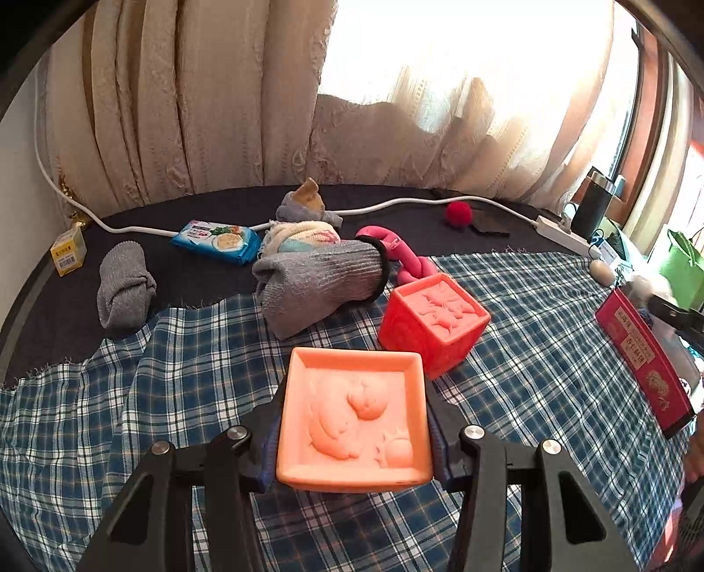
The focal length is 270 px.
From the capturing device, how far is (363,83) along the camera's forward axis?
12.00 inches

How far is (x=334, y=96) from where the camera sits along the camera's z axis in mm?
313

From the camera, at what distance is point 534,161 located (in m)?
0.408

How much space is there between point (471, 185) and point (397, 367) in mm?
534

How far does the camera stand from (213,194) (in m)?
0.365

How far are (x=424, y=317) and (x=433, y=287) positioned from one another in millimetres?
36

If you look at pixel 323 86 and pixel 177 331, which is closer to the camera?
pixel 177 331

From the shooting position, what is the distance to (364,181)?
448 millimetres

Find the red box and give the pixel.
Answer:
(645,359)

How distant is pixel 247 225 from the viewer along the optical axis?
1.011 feet

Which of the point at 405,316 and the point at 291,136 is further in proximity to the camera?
the point at 291,136

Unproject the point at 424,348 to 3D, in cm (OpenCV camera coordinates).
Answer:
(4.2, 2.4, 16.1)

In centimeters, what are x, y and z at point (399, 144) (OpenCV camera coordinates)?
(7.4, -28.1, 39.4)

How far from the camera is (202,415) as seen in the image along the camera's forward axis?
0.473 ft

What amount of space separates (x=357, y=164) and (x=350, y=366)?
41.8 centimetres

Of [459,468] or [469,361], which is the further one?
[469,361]

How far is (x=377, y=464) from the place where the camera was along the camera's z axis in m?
0.079

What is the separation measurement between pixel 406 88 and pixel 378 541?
52.6 cm
